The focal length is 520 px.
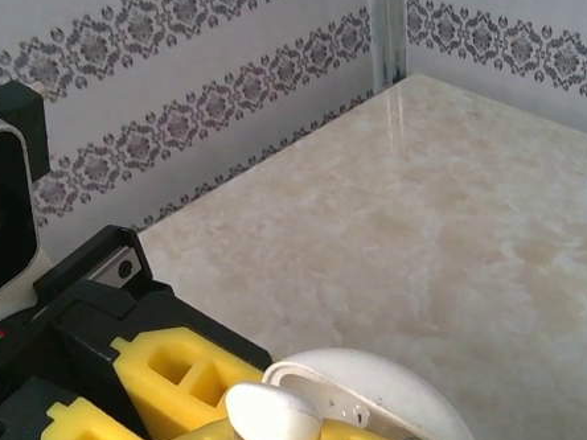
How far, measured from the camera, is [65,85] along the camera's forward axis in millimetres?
586

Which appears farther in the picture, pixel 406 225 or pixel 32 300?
pixel 406 225

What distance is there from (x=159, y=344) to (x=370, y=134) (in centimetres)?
62.8

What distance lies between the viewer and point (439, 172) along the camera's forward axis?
2.076 feet

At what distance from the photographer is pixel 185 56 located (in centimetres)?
66.0

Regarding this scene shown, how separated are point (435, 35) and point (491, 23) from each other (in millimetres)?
98

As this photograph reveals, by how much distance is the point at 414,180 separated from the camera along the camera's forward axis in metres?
0.630

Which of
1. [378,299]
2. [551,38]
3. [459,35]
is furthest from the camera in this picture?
[459,35]

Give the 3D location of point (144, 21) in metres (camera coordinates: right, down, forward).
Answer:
(-0.173, -0.230, 0.611)

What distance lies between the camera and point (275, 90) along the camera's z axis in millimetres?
767

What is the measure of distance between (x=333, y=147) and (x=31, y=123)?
613 mm

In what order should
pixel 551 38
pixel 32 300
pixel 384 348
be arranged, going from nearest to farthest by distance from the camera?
pixel 32 300
pixel 384 348
pixel 551 38

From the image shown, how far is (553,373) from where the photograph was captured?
16.41 inches

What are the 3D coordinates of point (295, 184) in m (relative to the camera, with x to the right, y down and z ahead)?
(0.002, -0.045, 0.668)

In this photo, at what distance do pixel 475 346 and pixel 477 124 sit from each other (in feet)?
1.139

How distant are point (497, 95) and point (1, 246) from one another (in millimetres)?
737

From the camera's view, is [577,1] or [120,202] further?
[120,202]

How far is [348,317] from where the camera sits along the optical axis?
0.495 m

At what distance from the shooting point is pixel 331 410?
0.099 m

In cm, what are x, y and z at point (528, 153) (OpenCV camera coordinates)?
(27.8, -7.8, 62.9)

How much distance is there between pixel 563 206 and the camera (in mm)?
553

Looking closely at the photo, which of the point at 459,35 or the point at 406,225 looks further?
the point at 459,35

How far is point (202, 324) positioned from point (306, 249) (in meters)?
0.445
